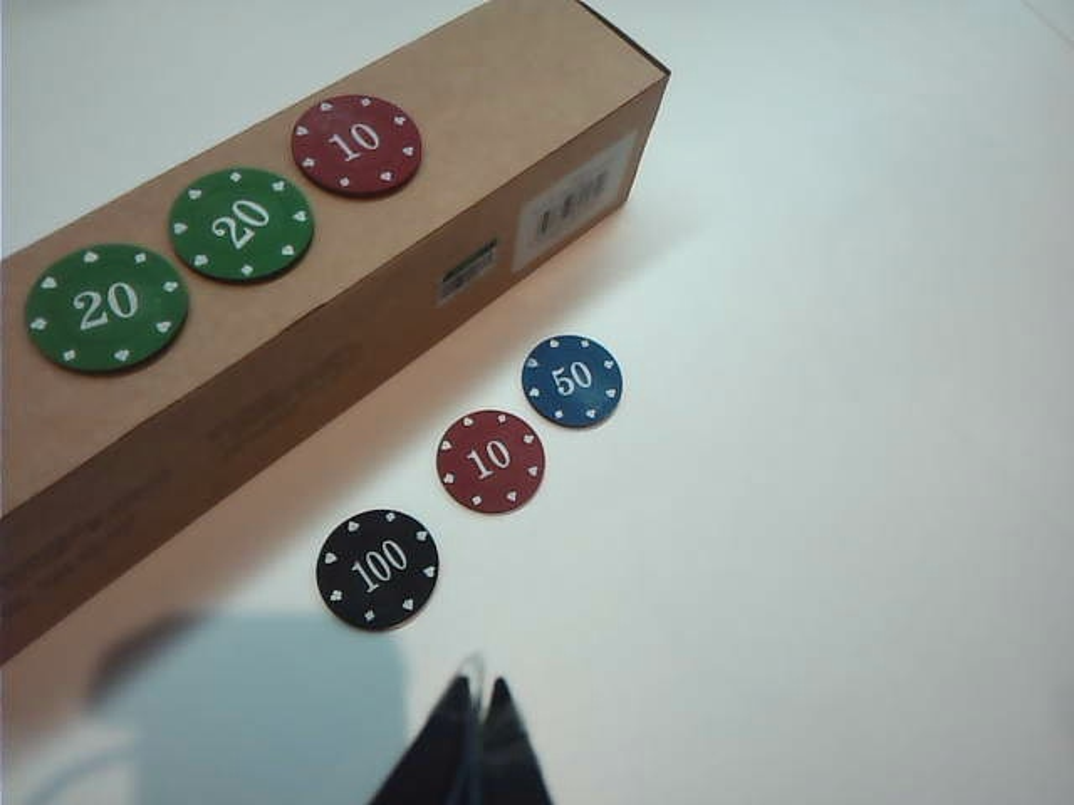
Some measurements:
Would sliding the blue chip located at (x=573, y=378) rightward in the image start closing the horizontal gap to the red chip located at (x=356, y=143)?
No.
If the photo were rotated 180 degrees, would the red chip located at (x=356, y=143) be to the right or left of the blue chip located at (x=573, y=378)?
Right.
